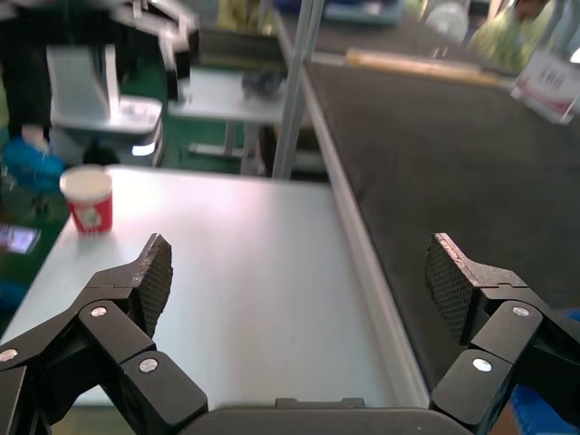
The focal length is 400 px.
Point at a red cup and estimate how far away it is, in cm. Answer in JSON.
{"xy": [89, 201], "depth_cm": 64.6}
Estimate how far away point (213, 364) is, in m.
0.533
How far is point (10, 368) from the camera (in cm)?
8.2
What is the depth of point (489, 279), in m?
0.117
